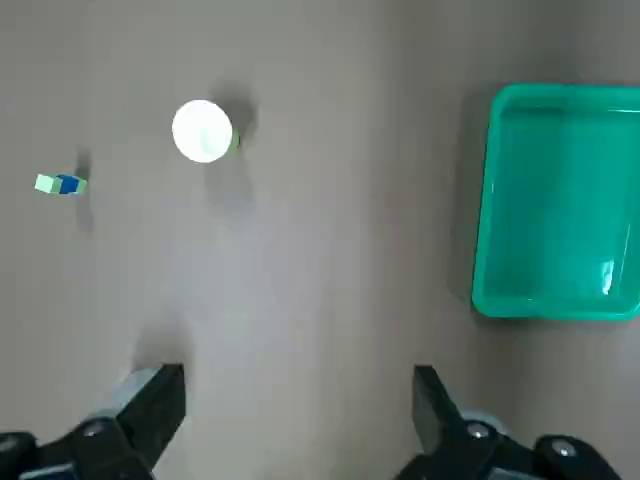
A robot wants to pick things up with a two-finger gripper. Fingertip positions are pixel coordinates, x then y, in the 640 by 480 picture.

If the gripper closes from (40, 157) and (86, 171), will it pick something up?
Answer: No

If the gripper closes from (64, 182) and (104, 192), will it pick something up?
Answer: No

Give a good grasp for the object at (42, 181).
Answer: [[59, 167], [61, 200]]

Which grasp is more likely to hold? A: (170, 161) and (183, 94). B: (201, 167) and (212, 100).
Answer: B

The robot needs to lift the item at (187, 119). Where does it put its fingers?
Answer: [[196, 166], [222, 102]]

